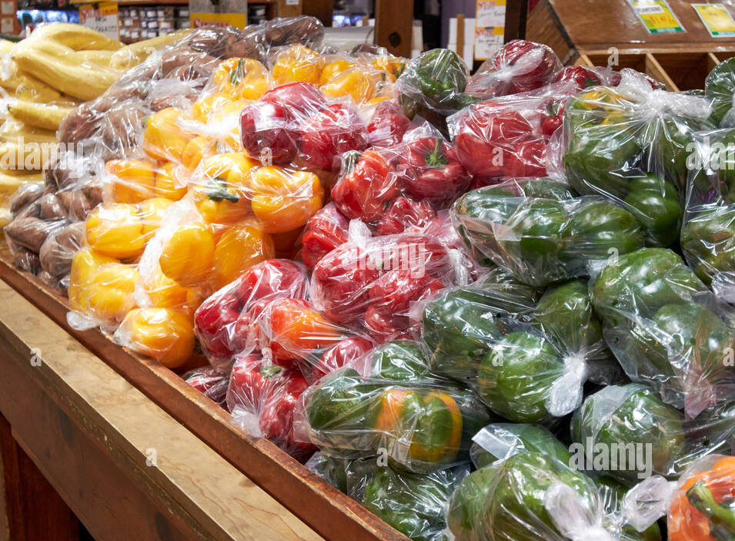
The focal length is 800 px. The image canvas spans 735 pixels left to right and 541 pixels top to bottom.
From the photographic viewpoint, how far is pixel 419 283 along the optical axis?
122cm

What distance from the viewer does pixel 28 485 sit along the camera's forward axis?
218cm

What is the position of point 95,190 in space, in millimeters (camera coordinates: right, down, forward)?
(-671, -196, 1999)

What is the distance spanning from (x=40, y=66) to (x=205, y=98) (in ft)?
2.74

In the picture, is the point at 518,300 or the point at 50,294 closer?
the point at 518,300

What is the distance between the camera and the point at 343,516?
1.00 metres

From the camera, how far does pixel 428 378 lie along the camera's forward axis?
3.48 ft

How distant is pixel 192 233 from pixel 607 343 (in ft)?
2.88

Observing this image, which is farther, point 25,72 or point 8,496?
point 25,72

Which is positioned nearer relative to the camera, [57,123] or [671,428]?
[671,428]

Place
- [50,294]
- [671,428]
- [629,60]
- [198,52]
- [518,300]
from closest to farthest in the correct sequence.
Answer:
[671,428] < [518,300] < [50,294] < [198,52] < [629,60]

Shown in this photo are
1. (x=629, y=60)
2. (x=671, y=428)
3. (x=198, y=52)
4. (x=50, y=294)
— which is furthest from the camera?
(x=629, y=60)

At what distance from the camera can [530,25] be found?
10.2 ft

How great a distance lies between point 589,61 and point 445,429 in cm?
218

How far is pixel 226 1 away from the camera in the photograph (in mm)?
3691

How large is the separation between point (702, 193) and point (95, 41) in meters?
2.48

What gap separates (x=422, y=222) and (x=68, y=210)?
112 centimetres

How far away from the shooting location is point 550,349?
0.94m

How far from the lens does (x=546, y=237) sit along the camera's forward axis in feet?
3.24

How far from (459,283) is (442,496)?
0.37m

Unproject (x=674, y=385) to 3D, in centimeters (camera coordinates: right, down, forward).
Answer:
(33, 12, 84)

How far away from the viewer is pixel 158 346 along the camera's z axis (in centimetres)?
153

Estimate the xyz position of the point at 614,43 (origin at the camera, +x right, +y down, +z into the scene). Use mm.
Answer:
(913, -836, 2969)
